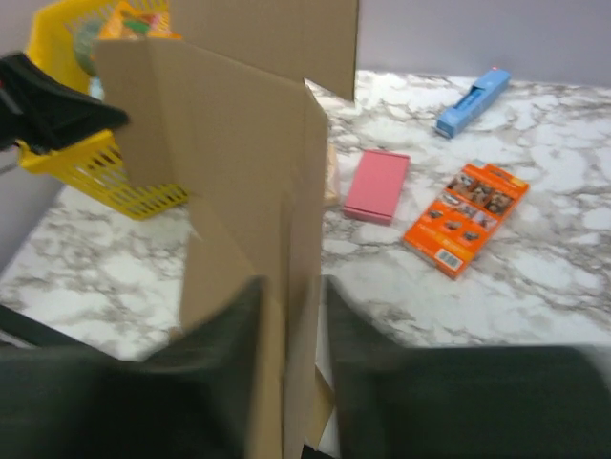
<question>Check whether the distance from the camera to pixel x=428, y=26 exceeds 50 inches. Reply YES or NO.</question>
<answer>NO.</answer>
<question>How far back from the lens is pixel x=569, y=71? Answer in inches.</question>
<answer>~25.9 inches.</answer>
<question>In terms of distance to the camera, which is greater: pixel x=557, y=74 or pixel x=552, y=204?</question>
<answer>Pixel x=557, y=74.</answer>
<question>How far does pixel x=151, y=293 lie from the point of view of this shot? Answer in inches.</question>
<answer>~26.2 inches.</answer>
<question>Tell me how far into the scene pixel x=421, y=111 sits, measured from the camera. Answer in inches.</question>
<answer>~28.3 inches.</answer>
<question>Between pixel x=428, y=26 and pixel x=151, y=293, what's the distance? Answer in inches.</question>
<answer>~27.3 inches.</answer>
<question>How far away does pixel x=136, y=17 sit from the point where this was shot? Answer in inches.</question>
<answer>~26.6 inches.</answer>
